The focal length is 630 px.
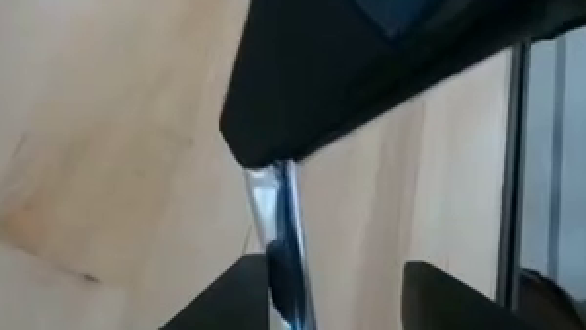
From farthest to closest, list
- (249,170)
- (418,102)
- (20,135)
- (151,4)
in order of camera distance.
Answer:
1. (418,102)
2. (151,4)
3. (20,135)
4. (249,170)

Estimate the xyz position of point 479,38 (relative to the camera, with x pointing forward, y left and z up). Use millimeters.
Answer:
(86, -25, 17)

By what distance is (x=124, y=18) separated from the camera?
0.192 m

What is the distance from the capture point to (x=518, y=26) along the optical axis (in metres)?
0.087

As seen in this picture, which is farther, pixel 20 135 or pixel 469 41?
pixel 20 135

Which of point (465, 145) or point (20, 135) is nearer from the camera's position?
point (20, 135)

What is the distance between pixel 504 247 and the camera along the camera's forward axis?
320 millimetres

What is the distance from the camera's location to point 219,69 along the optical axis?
8.41 inches

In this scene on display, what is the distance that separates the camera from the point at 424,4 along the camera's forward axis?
0.078 metres

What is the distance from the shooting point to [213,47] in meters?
0.214

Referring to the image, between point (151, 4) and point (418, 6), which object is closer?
point (418, 6)

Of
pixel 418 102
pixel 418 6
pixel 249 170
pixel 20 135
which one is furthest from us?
pixel 418 102

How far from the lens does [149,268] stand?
18.1 cm

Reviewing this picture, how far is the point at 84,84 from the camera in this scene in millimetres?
178

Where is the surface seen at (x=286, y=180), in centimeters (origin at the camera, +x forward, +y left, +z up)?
(10.6, 0.1, -0.3)

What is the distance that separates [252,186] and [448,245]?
0.199 m

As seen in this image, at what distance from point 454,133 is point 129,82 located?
6.84 inches

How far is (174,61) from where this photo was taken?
0.661ft

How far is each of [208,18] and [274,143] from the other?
12.6 centimetres

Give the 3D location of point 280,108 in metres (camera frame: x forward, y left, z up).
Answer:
(0.097, 0.002, 0.009)

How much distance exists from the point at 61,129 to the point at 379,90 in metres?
0.112

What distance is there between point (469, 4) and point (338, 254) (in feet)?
0.551

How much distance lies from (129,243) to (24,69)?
0.180 ft
